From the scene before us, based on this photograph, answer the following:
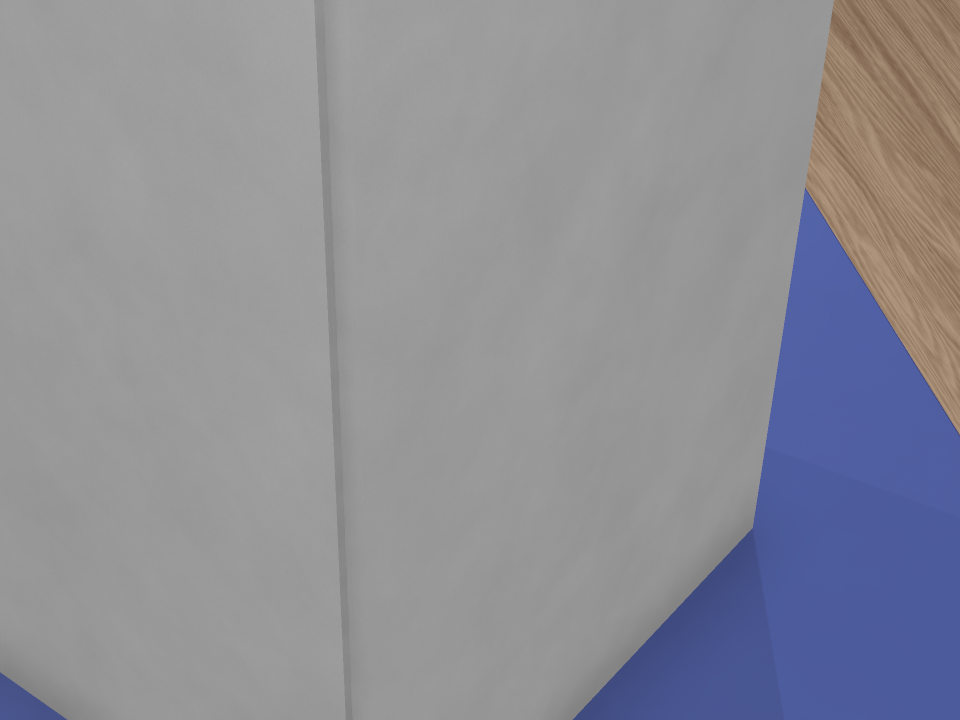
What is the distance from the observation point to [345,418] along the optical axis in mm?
585

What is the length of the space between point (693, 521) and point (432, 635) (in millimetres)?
208

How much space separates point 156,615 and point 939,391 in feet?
5.802

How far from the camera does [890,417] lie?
99.3 centimetres

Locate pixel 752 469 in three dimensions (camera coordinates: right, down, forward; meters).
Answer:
(0.128, 0.051, 0.894)

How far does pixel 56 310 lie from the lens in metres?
0.655

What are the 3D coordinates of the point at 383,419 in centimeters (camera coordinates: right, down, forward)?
(-3.0, 1.9, 59.2)

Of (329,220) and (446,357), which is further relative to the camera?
(446,357)

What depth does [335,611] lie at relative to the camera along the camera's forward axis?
2.105 feet

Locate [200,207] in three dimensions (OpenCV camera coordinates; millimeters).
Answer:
(-84, -46, 570)

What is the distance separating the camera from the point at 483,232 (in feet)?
1.950

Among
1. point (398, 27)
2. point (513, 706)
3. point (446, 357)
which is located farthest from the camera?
point (513, 706)

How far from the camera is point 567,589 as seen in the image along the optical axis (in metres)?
0.770

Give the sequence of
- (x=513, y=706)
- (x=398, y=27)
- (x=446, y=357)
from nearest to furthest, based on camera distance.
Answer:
(x=398, y=27) < (x=446, y=357) < (x=513, y=706)

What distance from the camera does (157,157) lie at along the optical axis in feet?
1.871

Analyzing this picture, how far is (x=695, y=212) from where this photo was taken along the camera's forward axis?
2.359 ft

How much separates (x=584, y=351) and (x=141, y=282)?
168mm

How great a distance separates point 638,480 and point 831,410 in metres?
0.245

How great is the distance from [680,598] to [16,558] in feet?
0.998

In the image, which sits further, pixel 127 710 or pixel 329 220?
pixel 127 710

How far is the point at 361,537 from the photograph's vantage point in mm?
614

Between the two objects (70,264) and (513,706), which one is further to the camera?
(513,706)

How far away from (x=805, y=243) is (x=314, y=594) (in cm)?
54.6
